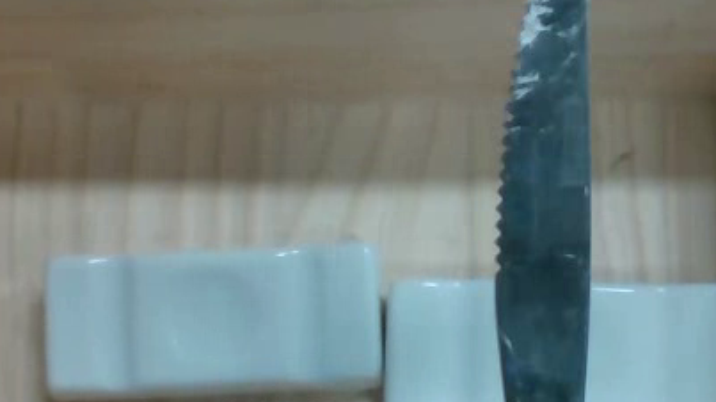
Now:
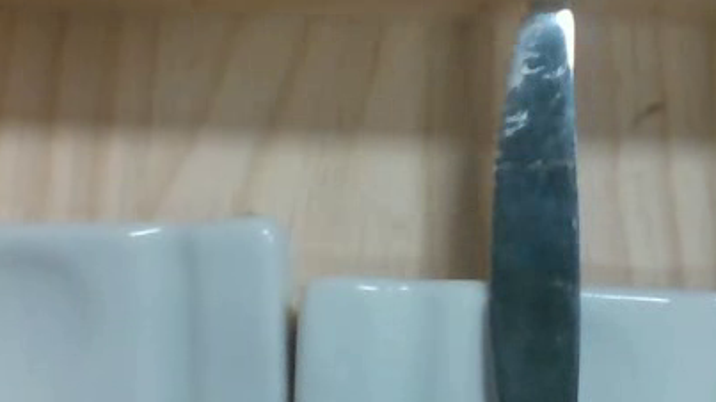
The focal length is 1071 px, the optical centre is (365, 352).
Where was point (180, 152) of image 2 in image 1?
[303, 197]
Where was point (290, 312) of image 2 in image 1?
[382, 301]
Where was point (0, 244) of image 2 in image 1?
[197, 265]
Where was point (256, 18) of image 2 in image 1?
[351, 104]
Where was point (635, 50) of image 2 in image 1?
[611, 117]
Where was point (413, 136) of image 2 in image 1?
[459, 181]
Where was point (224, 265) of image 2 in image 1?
[339, 275]
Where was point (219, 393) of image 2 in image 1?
[338, 358]
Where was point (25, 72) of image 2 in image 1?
[198, 146]
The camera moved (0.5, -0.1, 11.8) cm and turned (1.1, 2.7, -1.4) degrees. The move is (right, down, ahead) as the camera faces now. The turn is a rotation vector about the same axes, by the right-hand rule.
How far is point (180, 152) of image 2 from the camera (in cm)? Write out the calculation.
In image 1: (303, 197)
Lens distortion: small
With the camera's turn undone = (303, 197) rotated by (-1.1, -2.7, 1.4) degrees = (256, 215)
Disparity in x = 256 - 180 = 76 px
Pixels from centre = 256 - 365 = -109 px
Depth = (focal length * move right - pixels from centre * move ahead) / disparity = (1071 * 0.5 - (-109) * 11.8) / 76 = (535.5 - (-1286.2)) / 76 = 1821.7 / 76 = 24.0 cm
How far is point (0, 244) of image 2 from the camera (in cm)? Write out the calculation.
In image 1: (197, 265)
Lens distortion: small
With the camera's turn undone = (197, 265) rotated by (-1.1, -2.7, 1.4) degrees = (147, 280)
Disparity in x = 147 - 0 = 147 px
Pixels from centre = 147 - 365 = -218 px
Depth = (focal length * move right - pixels from centre * move ahead) / disparity = (1071 * 0.5 - (-218) * 11.8) / 147 = (535.5 - (-2572.4)) / 147 = 3107.9 / 147 = 21.1 cm
